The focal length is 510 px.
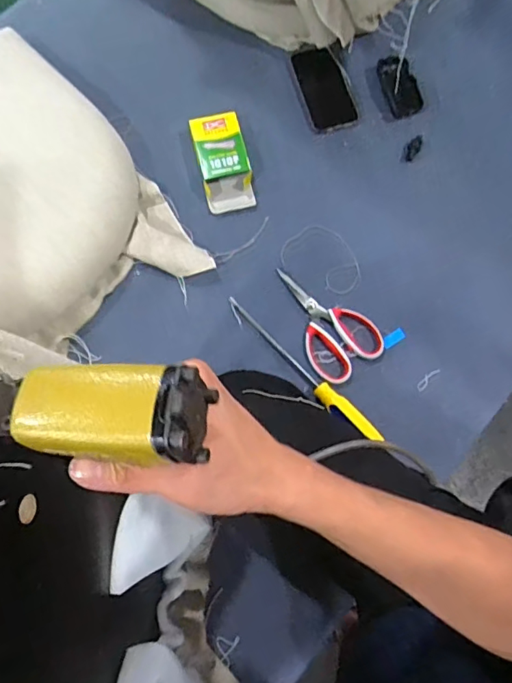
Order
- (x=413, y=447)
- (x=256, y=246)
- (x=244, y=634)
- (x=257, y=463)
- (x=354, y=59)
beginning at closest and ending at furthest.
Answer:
(x=257, y=463)
(x=244, y=634)
(x=413, y=447)
(x=256, y=246)
(x=354, y=59)

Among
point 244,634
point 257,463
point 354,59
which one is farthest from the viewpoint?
point 354,59

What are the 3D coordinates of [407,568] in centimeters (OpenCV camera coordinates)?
(9.7, 14.5, 32.8)

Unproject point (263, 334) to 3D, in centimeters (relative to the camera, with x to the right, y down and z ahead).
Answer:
(1.0, -0.9, 74.1)

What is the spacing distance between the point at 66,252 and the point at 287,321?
1.059 feet

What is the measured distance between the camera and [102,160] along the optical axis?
0.753m

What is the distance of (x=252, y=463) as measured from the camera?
29.5 centimetres

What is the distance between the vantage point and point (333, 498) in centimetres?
30.9

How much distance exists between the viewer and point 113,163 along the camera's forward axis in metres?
0.762

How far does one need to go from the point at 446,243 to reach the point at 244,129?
1.208ft

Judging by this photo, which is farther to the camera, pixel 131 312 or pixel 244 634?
pixel 131 312

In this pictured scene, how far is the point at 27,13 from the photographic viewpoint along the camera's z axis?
890 millimetres

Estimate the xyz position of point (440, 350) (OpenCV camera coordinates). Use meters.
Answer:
(0.267, 0.012, 0.740)

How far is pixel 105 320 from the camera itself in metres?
0.752

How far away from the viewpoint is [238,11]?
0.889 m

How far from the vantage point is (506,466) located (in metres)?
1.415

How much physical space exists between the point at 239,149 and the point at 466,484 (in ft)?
3.590

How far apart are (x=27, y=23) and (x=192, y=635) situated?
0.986 metres

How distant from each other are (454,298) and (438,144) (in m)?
0.267

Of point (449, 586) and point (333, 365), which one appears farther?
point (333, 365)

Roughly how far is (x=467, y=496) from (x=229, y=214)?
1054 mm

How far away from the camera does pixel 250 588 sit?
0.654m
